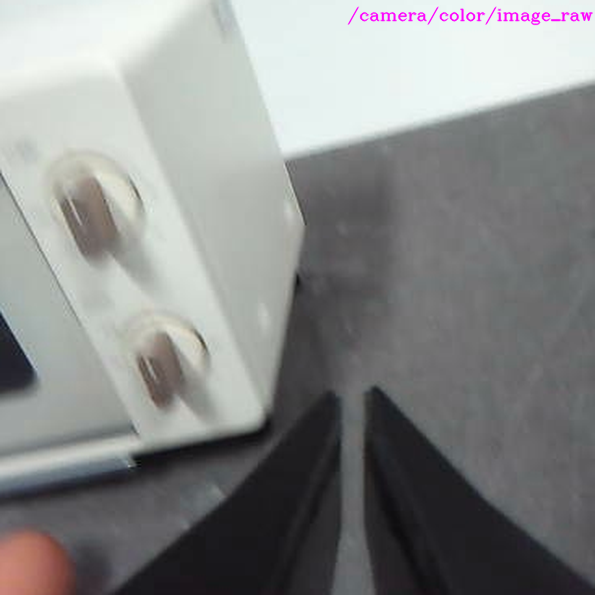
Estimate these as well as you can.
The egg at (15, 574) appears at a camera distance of 0.296 meters.
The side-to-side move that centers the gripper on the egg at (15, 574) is 0.135 meters to the left.
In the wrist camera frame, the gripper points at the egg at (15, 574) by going down.
